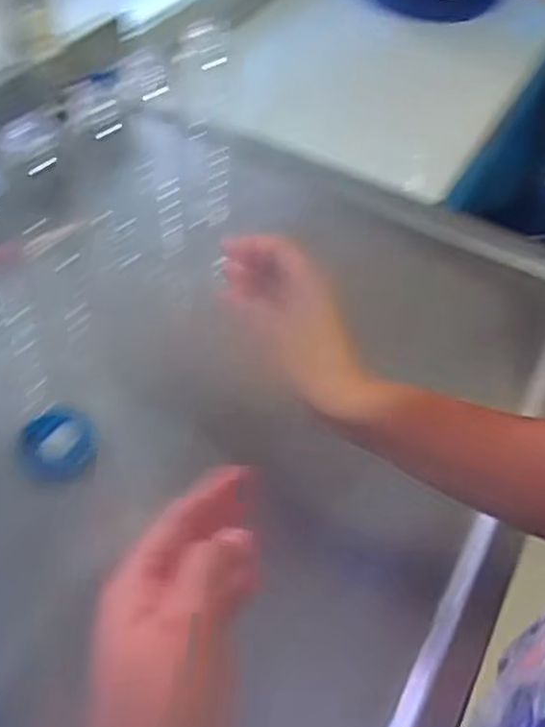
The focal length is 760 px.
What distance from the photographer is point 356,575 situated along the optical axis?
58.7 cm

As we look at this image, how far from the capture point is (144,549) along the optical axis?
12.64 inches

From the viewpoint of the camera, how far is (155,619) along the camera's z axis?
10.99 inches

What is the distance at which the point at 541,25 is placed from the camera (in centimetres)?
118.6

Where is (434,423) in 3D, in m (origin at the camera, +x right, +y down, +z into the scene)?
(0.107, 0.038, 0.498)

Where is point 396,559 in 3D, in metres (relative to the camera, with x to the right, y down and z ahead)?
(0.096, 0.147, 0.595)

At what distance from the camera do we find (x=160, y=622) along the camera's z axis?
276mm

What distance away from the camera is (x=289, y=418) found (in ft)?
2.099

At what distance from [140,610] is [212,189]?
500 millimetres

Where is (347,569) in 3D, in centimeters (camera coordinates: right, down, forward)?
(5.8, 15.4, 59.4)

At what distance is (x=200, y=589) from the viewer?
28.0 centimetres

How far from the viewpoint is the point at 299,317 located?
502mm

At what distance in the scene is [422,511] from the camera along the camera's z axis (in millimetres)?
606
